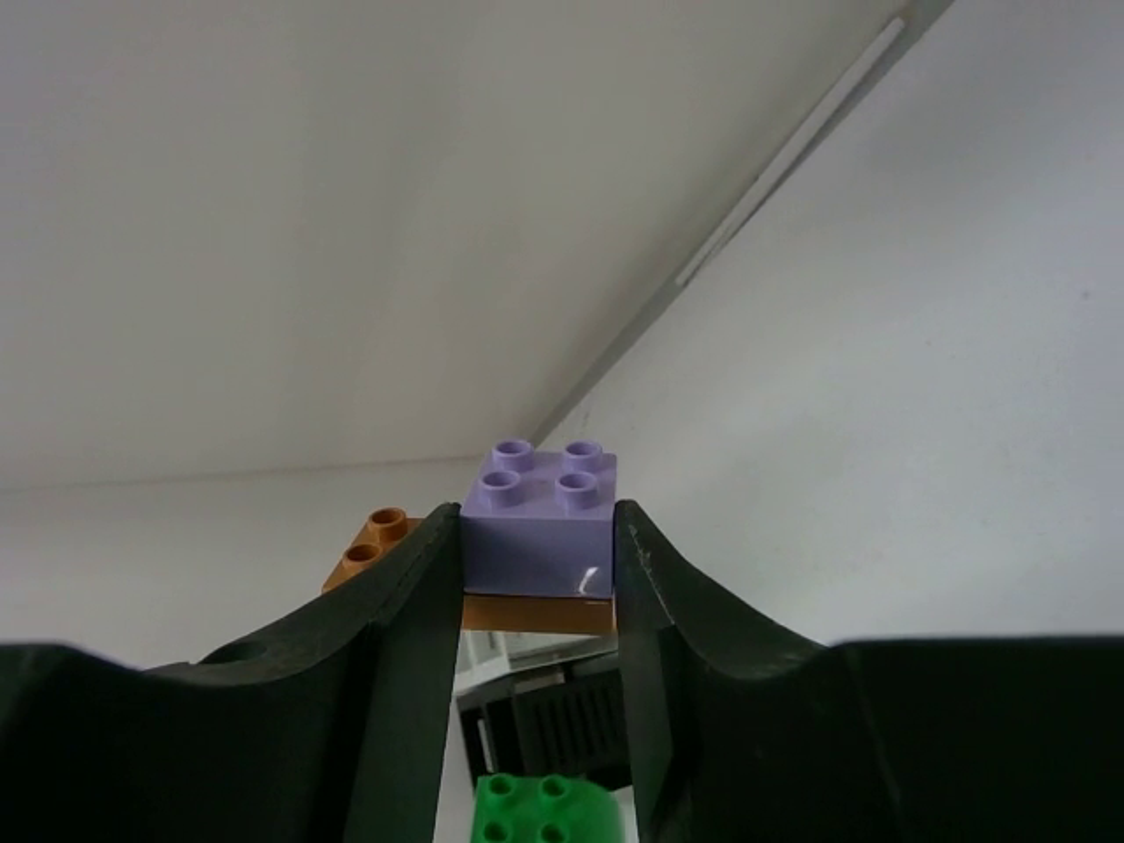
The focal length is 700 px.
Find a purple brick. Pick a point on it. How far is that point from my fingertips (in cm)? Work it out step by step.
Where the fingertips would meet: pixel (541, 516), depth ≈ 14.9 cm
Purple brick: pixel (536, 513), depth ≈ 13.9 cm
Forward = object depth - fingertip depth = 13.9 - 14.9 = -1.0 cm
Right of the fingertips ≈ -0.1 cm
Down from the fingertips ≈ -0.2 cm
Total distance = √(forward² + right² + down²) = √((-1.0)² + (-0.1)² + (-0.2)²) = 1.0 cm
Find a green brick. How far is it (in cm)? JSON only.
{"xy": [583, 808], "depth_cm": 20.3}
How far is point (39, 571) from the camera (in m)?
0.66
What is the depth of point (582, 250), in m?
0.53
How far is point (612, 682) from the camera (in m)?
0.61
